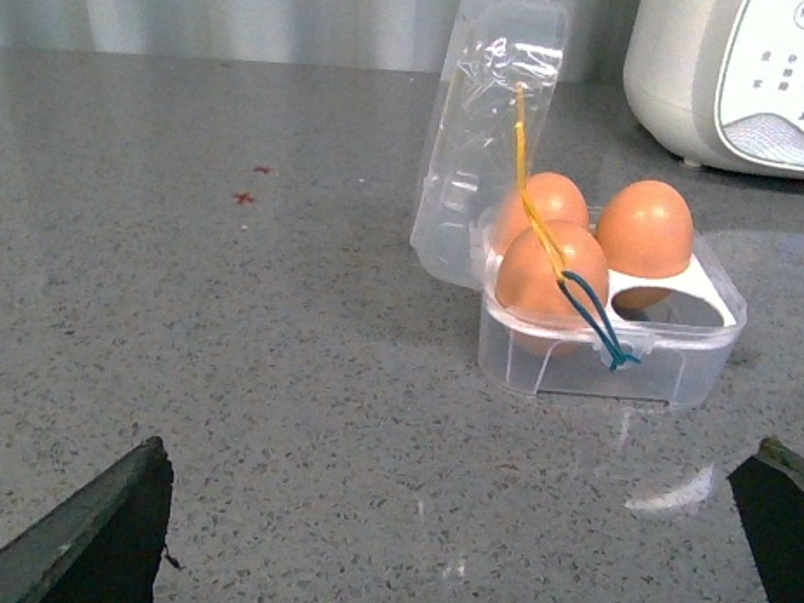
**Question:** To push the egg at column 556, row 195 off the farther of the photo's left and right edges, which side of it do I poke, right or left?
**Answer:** Right.

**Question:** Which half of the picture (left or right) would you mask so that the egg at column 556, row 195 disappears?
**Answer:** Right.

